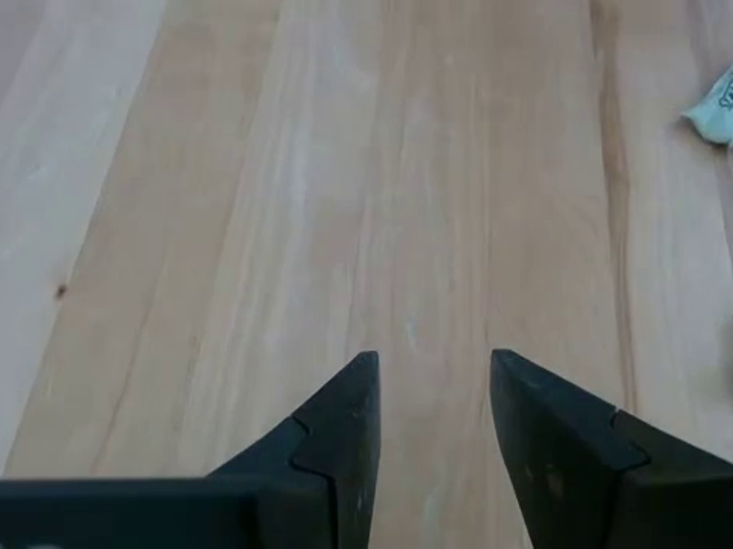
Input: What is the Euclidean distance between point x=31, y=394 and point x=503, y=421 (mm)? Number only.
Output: 140
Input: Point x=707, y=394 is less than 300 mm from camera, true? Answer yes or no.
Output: yes
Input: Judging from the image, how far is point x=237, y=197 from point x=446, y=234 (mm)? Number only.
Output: 76
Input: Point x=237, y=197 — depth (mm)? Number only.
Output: 179
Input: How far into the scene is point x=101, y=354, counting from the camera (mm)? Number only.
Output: 157
